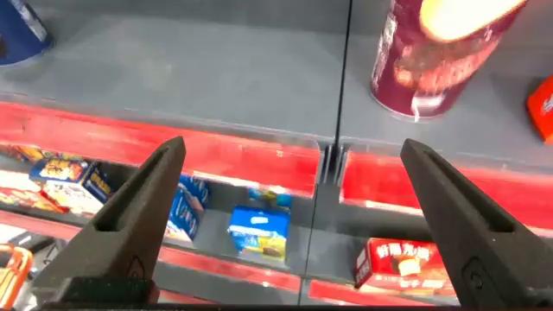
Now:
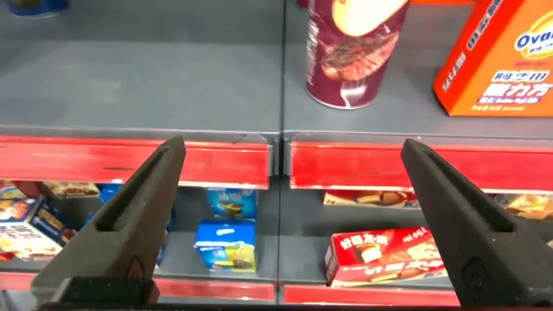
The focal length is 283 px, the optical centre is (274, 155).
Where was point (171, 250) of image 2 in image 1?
[205, 226]
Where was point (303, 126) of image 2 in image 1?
[362, 133]
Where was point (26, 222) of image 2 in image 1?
[79, 184]
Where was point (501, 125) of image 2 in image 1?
out of view
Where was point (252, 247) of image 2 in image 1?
[284, 239]
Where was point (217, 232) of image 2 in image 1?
[251, 220]
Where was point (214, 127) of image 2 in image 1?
[263, 124]
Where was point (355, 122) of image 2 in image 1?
[424, 135]
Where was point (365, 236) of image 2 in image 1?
[405, 245]
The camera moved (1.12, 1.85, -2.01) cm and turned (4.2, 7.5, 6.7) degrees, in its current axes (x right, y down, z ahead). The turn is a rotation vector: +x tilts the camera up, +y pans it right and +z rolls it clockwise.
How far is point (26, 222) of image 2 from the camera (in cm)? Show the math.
Same point in image 1: (79, 184)
Lens distortion: small
Corrected for the turn = (79, 184) rotated by (-4.2, -7.5, -6.7) degrees = (22, 237)
Parallax in y = 237 - 222 = 15 px
Pixels from centre = 237 - 155 = 82 px
Depth = (focal length × move down - pixels from centre × move ahead) / parallax = (283 × 1.85 - 82 × (-2.01)) / 15 = (523.55 - (-164.82)) / 15 = 688.37 / 15 = 45.9 cm
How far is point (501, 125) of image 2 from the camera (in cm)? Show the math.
Same point in image 1: out of view, so can't triangulate
Estimated depth ≈ 23.1 cm
